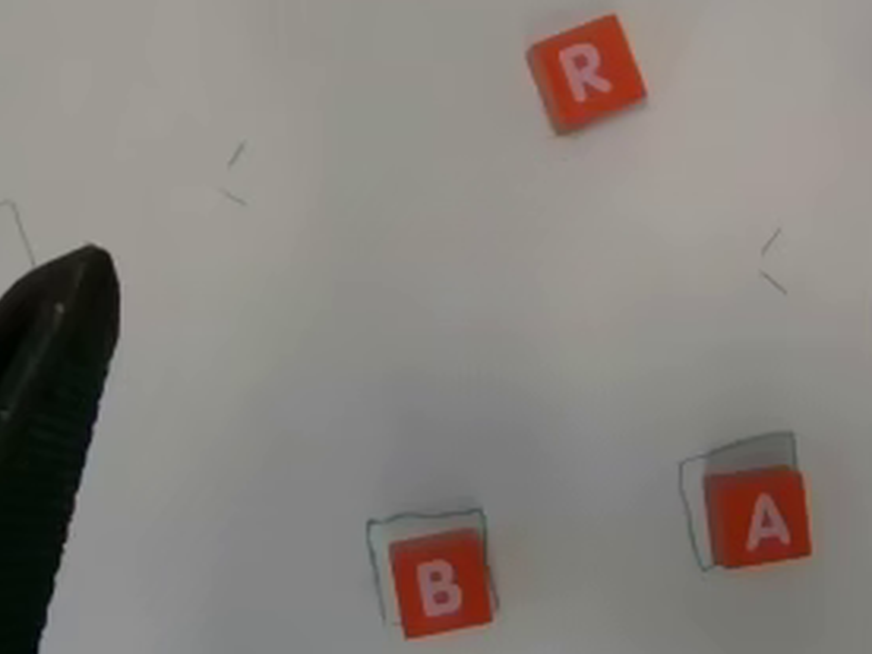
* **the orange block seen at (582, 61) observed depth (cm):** 33
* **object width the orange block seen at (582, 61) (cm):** 3
